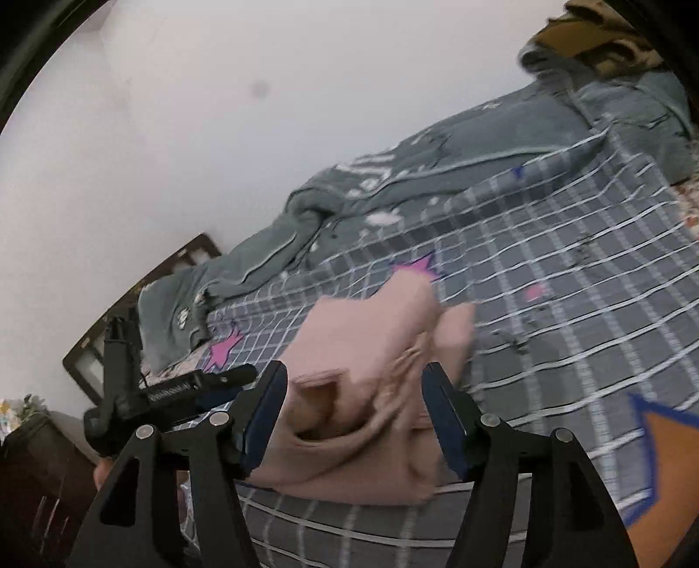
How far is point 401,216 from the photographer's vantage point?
457mm

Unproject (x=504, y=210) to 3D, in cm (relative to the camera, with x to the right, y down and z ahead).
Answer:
(23.5, -13.8, 36.1)

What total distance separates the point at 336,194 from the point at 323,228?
0.267ft

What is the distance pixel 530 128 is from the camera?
1.030 ft

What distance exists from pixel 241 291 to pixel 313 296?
23.8 centimetres

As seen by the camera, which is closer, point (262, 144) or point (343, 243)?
point (343, 243)

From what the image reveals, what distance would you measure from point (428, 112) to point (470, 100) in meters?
0.134

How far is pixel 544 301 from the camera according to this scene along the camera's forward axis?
0.212 meters

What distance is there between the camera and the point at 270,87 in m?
0.695

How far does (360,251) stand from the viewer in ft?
1.629

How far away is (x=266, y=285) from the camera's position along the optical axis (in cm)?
62.7

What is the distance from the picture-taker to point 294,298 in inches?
22.67

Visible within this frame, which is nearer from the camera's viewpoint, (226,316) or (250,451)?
(250,451)

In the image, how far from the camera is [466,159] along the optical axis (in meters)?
0.383

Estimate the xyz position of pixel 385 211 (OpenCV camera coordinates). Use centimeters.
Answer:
(5.7, -16.4, 48.6)

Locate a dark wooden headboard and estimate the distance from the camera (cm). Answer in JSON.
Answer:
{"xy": [126, 300], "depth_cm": 82.6}

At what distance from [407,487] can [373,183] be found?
561 mm

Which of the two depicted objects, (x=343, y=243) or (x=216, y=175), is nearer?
(x=343, y=243)
